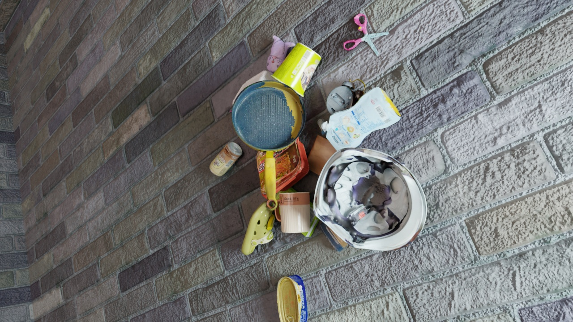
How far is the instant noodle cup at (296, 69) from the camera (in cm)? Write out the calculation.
Edge pixels: (312, 49), (287, 85)
Physical span parallel to the image plane ~ 12.5 cm
Apparent span = sqrt((312 - 287)**2 + (85 - 49)**2) = 44 px
Focal length ~ 410 px
Distance = focal length * physical span / apparent span = 410 * 12.5 / 44 = 116.5 cm
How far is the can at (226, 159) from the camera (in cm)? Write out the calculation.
Edge pixels: (238, 144), (213, 173)
Physical span parallel to the image plane ~ 12.7 cm
Apparent span = sqrt((238 - 213)**2 + (173 - 144)**2) = 38 px
Distance = focal length * physical span / apparent span = 410 * 12.7 / 38 = 137.0 cm
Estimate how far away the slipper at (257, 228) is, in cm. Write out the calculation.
Edge pixels: (265, 202), (249, 254)
Physical span parallel to the image plane ~ 16.4 cm
Apparent span = sqrt((265 - 249)**2 + (254 - 202)**2) = 54 px
Distance = focal length * physical span / apparent span = 410 * 16.4 / 54 = 124.5 cm
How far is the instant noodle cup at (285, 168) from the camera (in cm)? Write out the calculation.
Edge pixels: (258, 175), (307, 159)
Physical span parallel to the image plane ~ 14.6 cm
Apparent span = sqrt((307 - 258)**2 + (175 - 159)**2) = 52 px
Distance = focal length * physical span / apparent span = 410 * 14.6 / 52 = 115.1 cm
